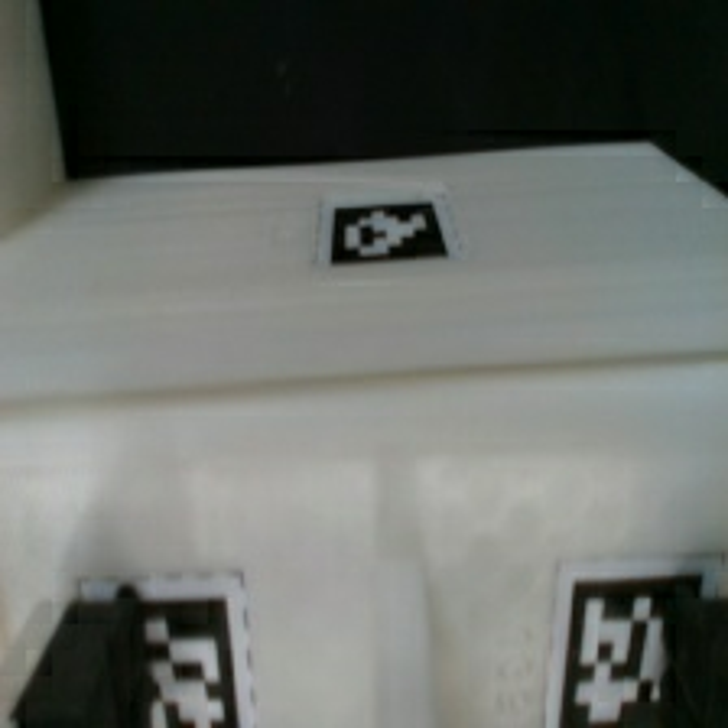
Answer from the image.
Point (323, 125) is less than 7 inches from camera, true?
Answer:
Yes.
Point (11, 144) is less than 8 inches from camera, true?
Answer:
Yes.
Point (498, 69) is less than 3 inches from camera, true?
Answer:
No.
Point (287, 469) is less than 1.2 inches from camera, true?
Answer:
No.
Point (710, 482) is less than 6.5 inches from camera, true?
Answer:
Yes.
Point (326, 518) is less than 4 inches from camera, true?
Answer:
Yes.
